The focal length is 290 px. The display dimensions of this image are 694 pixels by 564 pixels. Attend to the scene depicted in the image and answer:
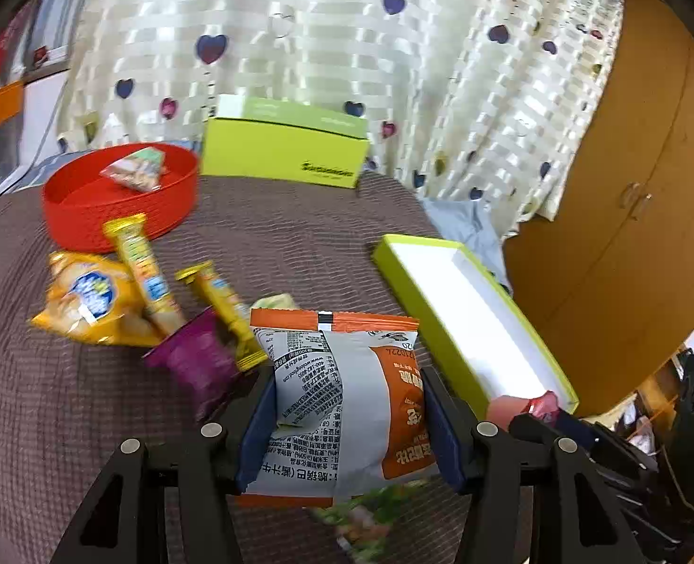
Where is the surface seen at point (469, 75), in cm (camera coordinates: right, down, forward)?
(29.2, -50.2, 52.0)

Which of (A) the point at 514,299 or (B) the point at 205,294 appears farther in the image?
(A) the point at 514,299

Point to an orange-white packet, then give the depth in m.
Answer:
[343, 402], 0.082 m

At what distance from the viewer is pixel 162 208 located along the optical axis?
244 millimetres

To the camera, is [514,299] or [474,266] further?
[514,299]

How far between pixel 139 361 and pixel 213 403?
74mm

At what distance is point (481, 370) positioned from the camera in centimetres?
27.3

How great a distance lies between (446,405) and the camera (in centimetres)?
8.2

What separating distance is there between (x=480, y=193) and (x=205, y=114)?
77.0 centimetres

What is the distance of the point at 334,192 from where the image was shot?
1.540 ft

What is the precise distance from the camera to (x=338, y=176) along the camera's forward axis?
19.04 inches

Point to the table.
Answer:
(65, 407)

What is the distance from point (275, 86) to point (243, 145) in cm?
19.8

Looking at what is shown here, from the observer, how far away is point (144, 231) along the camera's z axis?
0.777 feet

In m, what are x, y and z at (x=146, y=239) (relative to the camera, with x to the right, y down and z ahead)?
(-0.207, -0.048, 0.247)

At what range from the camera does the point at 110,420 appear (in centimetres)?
12.7

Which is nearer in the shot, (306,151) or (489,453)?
(489,453)

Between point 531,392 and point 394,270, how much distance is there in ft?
0.728

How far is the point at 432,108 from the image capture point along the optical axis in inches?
22.58
